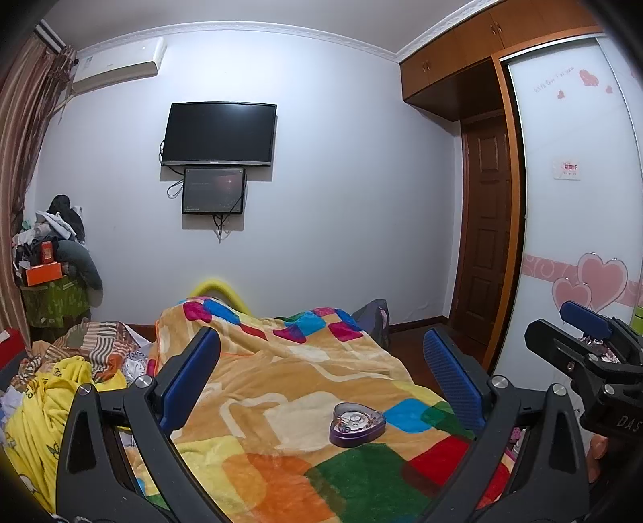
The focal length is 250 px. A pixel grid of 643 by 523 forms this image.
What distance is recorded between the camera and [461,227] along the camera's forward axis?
80.44 inches

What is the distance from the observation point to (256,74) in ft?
4.443

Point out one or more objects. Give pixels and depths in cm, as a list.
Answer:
- purple heart-shaped jewelry box [357, 425]: 36.5 cm
- colourful patchwork blanket [281, 374]: 50.7 cm

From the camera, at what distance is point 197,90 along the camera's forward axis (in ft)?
4.095

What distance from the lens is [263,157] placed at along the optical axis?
4.681 ft

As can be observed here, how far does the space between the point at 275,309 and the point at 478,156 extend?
215.4cm

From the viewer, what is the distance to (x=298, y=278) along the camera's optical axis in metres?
1.704

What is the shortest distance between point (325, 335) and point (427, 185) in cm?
166.3

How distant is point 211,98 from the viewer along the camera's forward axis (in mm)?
1294

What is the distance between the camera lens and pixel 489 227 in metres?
1.721

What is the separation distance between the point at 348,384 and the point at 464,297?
1969mm

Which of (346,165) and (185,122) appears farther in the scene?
(346,165)

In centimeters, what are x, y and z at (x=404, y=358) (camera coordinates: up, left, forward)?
(-73.5, -61.8, 165.4)

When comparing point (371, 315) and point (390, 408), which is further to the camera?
point (371, 315)

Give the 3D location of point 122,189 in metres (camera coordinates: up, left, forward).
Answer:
(0.461, 1.318, 1.199)

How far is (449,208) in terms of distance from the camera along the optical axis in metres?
2.079

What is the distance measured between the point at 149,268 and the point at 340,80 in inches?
76.81

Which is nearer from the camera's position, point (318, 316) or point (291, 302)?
point (318, 316)
